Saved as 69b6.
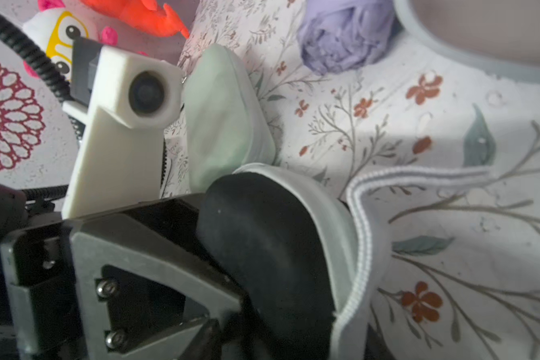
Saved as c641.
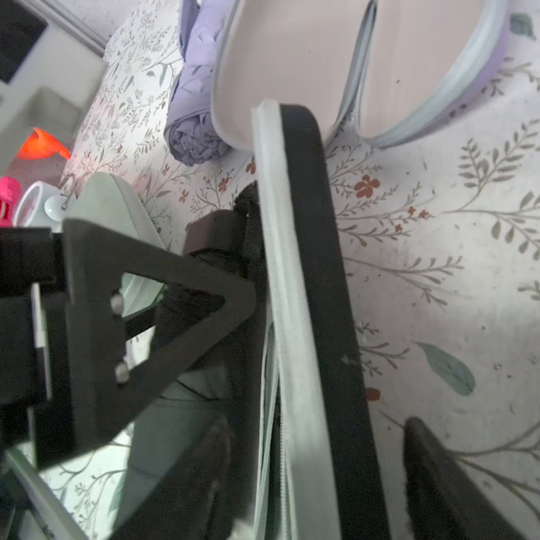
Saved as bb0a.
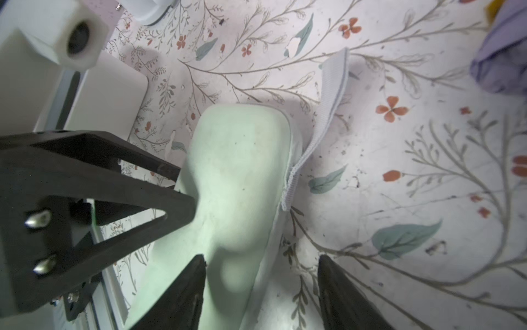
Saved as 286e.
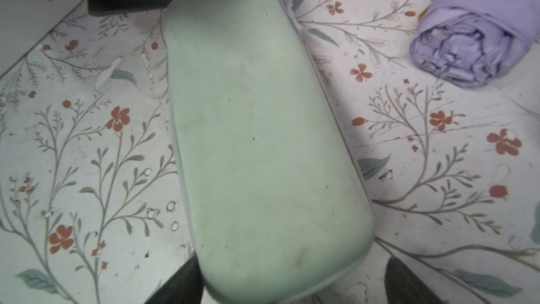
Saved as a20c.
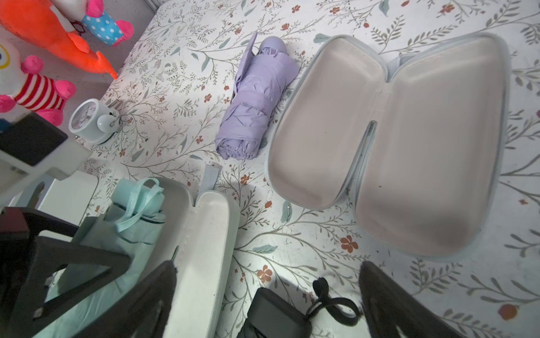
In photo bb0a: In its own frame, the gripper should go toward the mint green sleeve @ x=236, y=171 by 1.5 cm left and 3.5 cm up.
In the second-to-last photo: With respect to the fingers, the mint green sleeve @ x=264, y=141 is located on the left.
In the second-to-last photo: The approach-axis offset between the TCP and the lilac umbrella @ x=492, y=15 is 6.8 cm.
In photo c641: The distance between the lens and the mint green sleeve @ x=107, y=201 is 28.1 cm.
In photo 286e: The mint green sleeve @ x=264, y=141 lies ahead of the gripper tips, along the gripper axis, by 3.0 cm.
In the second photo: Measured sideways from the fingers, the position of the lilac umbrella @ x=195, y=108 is 9.2 cm left.
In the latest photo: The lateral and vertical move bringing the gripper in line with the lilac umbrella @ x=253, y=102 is 1.9 cm left and 4.9 cm up.
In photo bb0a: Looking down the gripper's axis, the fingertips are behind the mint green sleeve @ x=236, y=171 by 3.1 cm.
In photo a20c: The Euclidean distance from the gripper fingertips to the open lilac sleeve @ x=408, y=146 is 18.0 cm.
